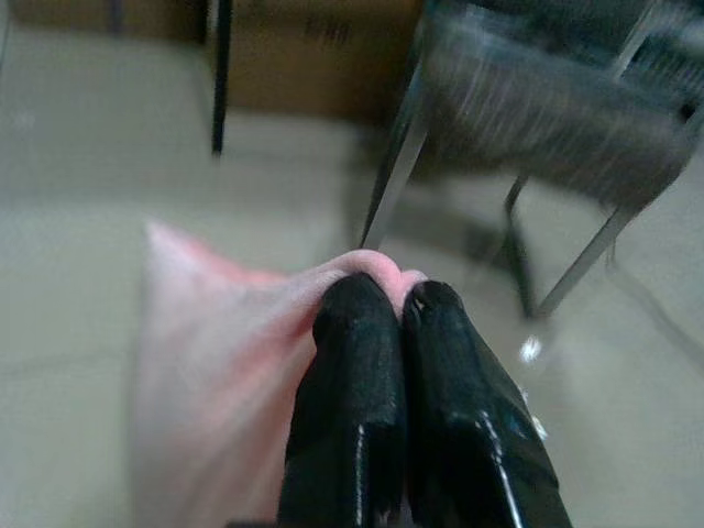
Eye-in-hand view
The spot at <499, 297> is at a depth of 880 mm.
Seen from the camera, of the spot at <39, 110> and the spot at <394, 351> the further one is the spot at <39, 110>.
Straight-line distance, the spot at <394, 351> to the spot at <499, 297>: 856 mm.
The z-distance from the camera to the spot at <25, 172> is 814 mm.
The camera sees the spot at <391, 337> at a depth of 74 mm.
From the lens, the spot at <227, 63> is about 851 mm away.
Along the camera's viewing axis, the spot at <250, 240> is 821 mm out.
